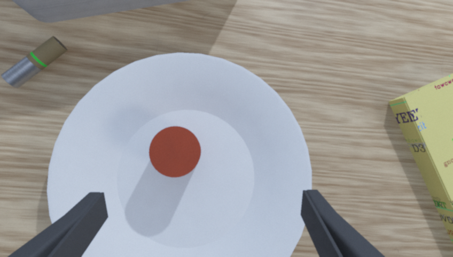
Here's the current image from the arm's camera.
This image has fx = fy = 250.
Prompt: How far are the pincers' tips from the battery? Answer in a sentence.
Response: That's about 18.7cm.

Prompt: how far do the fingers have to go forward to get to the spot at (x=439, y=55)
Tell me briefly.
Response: 15.8cm more.

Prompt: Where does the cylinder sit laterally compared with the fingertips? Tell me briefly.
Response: About 2.6cm to the left, I think.

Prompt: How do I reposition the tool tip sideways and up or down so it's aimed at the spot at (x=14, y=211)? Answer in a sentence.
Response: Slide 16.0cm to the left and 5.7cm down.

